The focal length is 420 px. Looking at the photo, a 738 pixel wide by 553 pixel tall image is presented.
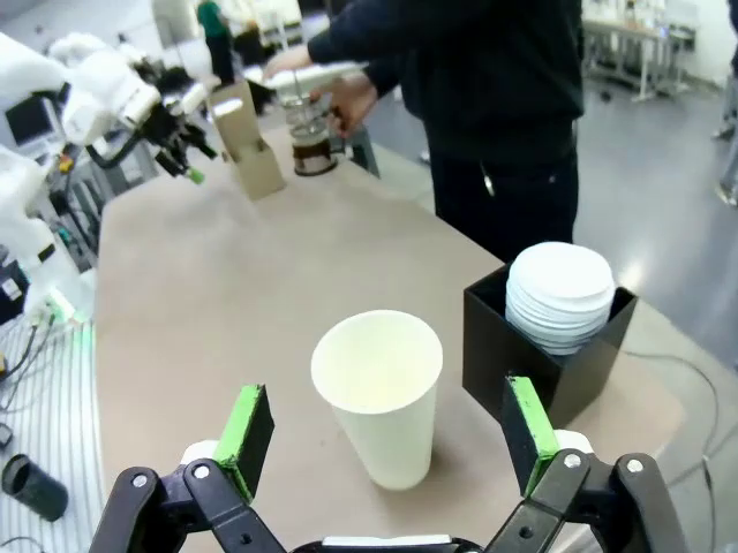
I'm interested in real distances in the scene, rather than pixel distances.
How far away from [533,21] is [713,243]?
217.5 cm

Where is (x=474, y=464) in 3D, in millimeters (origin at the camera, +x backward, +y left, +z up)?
(-368, -100, -170)

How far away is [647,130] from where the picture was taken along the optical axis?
2.945 m

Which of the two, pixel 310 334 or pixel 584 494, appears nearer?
pixel 584 494

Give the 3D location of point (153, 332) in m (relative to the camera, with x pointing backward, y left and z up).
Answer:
(-0.581, 0.328, -0.070)

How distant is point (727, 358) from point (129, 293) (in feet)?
6.764

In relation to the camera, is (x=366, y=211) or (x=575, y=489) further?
(x=366, y=211)

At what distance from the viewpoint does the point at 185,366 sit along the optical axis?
520mm

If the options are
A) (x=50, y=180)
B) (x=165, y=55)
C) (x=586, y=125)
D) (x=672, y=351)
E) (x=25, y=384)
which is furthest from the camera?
(x=165, y=55)

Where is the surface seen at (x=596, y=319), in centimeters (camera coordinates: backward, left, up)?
(-29.9, -18.1, -2.6)

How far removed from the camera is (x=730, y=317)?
143.4cm

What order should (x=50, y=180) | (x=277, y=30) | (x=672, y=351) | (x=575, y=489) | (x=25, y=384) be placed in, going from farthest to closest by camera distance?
(x=277, y=30)
(x=50, y=180)
(x=672, y=351)
(x=25, y=384)
(x=575, y=489)

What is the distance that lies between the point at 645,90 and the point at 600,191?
2680mm

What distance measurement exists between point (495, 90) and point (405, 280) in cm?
32.2

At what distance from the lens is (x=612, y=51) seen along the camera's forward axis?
4062 mm

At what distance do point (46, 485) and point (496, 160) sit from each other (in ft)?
2.979

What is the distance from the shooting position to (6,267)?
175.8 cm

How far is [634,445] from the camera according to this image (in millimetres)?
341

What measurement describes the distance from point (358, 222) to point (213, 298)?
0.269 m

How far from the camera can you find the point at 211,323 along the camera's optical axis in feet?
1.895

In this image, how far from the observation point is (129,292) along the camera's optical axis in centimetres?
67.3

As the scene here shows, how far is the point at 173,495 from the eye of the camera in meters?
0.084

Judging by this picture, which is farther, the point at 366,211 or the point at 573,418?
the point at 366,211
